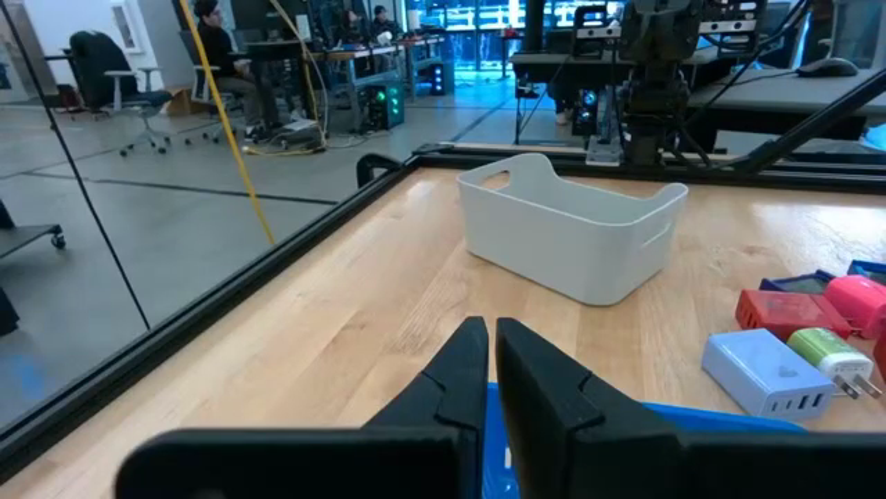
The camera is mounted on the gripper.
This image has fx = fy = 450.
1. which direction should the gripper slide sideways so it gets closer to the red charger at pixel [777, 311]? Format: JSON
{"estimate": "right"}
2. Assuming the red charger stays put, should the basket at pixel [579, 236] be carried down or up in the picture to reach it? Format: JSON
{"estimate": "down"}
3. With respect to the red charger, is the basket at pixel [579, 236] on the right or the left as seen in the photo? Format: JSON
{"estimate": "left"}
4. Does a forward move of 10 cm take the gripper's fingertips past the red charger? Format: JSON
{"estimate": false}
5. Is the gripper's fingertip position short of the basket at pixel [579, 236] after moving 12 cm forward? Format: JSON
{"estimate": true}
